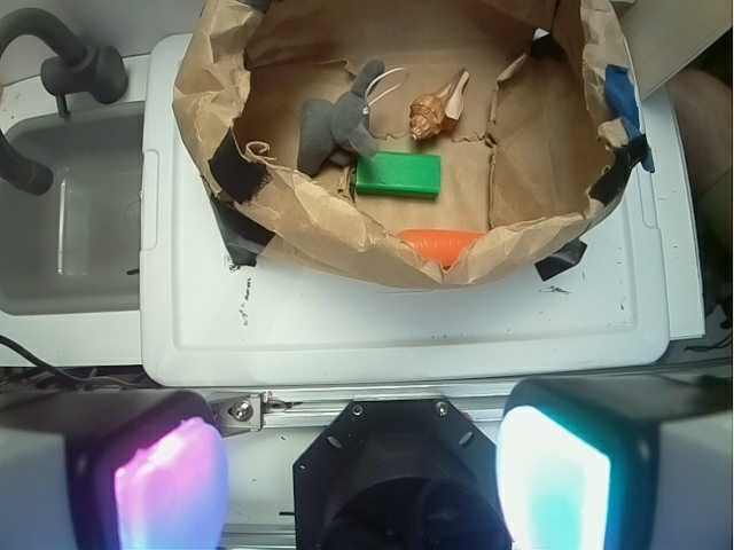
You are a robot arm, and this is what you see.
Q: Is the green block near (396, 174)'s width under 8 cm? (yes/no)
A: yes
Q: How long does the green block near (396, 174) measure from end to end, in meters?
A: 0.061 m.
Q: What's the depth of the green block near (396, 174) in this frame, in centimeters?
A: Maybe 27.7 cm.
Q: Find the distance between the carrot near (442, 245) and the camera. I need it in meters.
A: 0.267 m or so.
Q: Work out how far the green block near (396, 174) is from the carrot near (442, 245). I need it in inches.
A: About 2.5 in apart.
